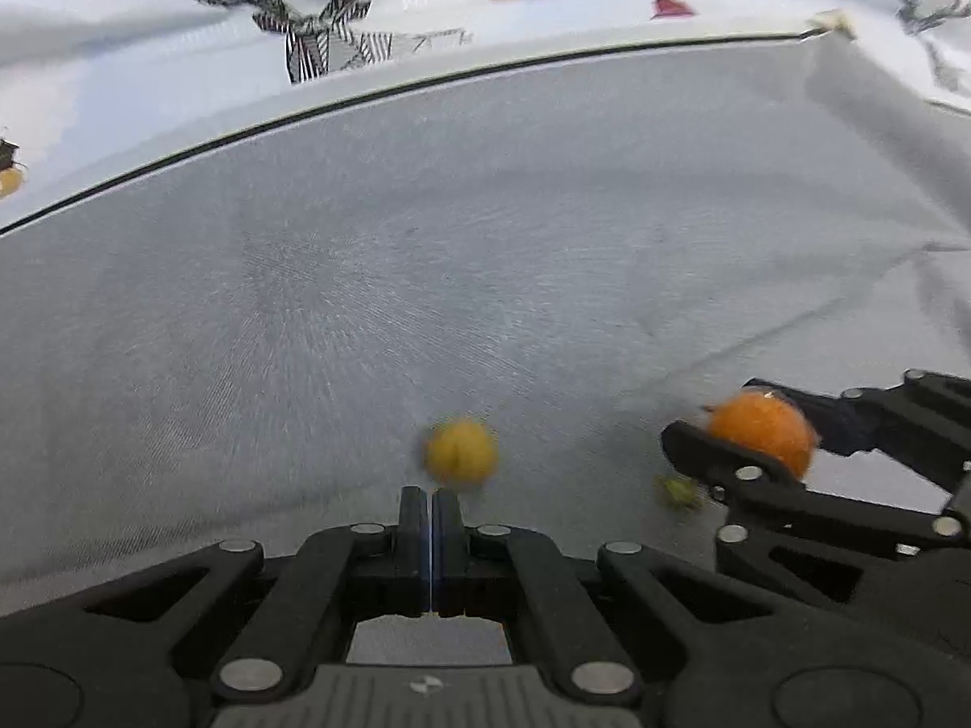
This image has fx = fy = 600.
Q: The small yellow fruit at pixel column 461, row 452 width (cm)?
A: 2.9 centimeters
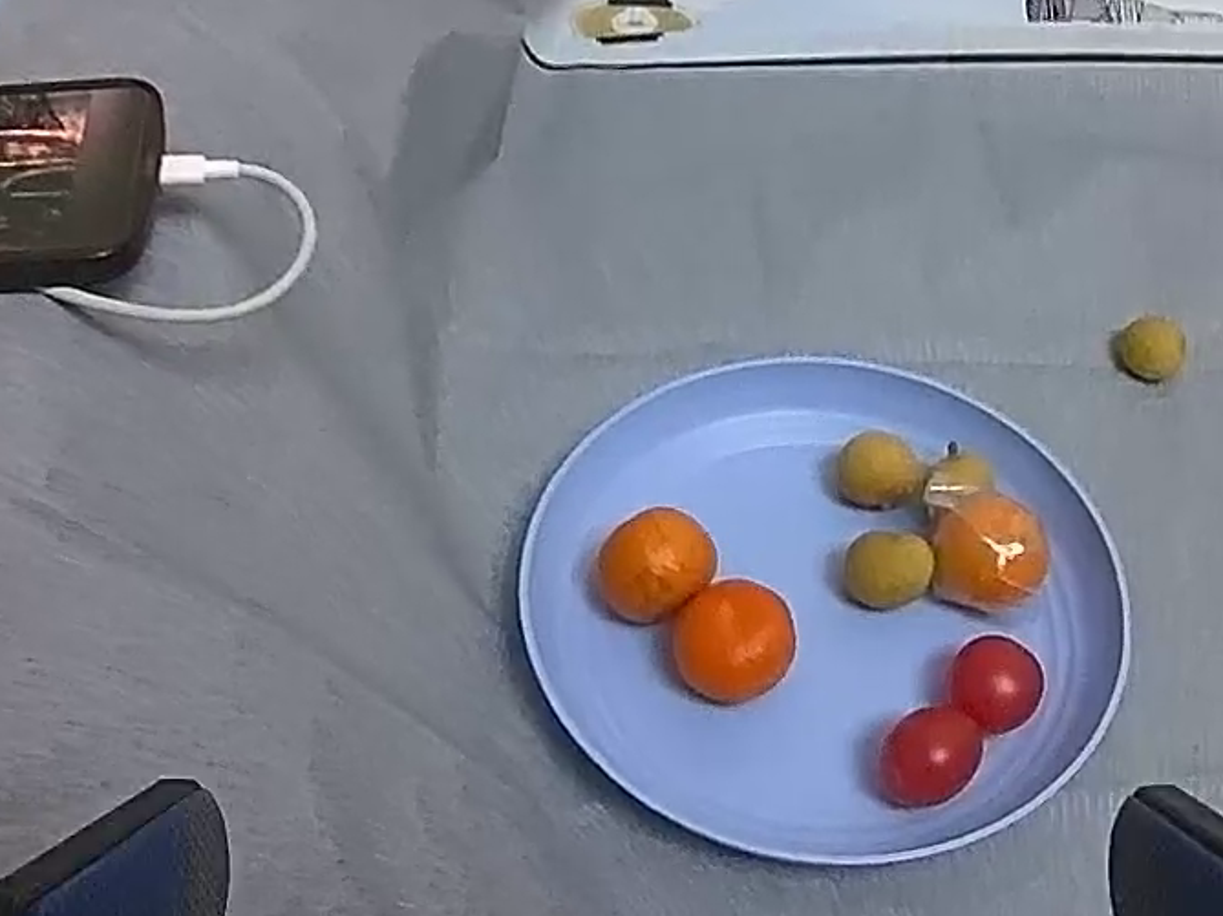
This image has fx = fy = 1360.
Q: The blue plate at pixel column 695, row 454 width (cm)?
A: 19.9 centimeters
